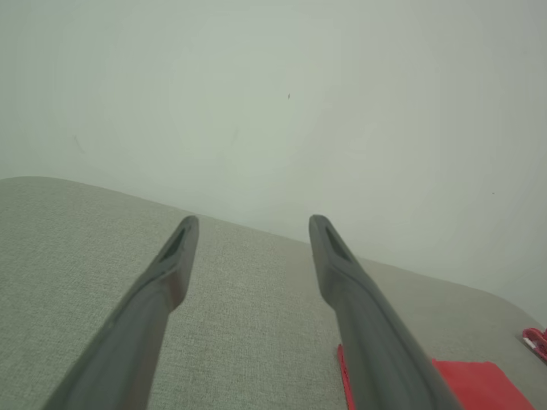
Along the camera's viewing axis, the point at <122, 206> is 403mm out.
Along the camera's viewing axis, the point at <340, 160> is 630mm out.
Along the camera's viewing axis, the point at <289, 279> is 365mm out.
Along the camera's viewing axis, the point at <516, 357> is 387mm out.
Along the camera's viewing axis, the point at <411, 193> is 678mm out.
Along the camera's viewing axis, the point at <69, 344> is 188mm out.
